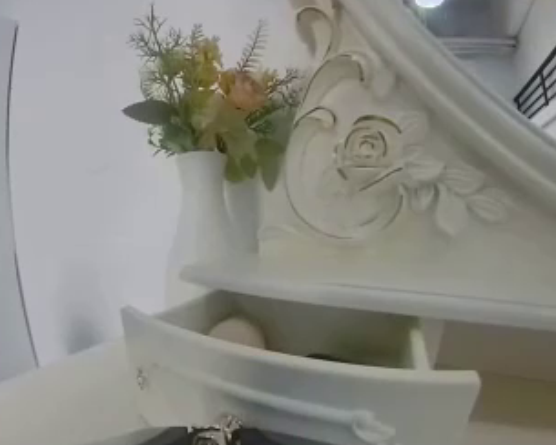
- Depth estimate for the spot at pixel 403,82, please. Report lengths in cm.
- 24.4cm.
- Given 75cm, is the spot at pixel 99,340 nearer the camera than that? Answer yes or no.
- Yes.
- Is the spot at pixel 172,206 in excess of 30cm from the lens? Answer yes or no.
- Yes.
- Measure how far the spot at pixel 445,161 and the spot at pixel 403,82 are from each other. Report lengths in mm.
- 77mm.
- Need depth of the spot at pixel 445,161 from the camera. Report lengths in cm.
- 23.5cm.
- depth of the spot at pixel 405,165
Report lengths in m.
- 0.243m.
